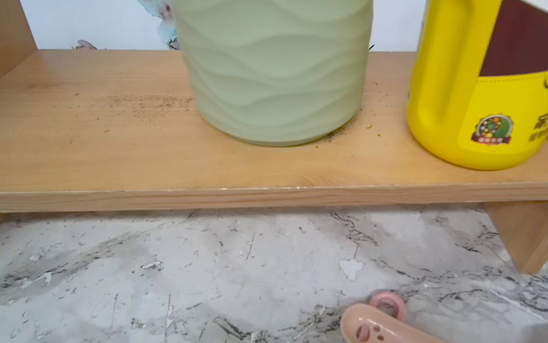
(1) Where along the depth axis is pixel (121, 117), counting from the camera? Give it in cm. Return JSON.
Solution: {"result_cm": 21.6}
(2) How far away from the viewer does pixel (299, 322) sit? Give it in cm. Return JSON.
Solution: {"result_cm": 19.3}
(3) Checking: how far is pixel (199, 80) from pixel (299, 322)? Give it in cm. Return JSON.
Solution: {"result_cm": 13.3}
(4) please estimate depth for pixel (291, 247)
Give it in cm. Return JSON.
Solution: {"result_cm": 23.2}
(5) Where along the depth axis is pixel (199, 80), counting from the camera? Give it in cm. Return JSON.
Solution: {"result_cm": 17.6}
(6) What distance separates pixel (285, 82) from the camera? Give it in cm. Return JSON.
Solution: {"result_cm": 15.9}
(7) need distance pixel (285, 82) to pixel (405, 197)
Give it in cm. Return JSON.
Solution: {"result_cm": 8.1}
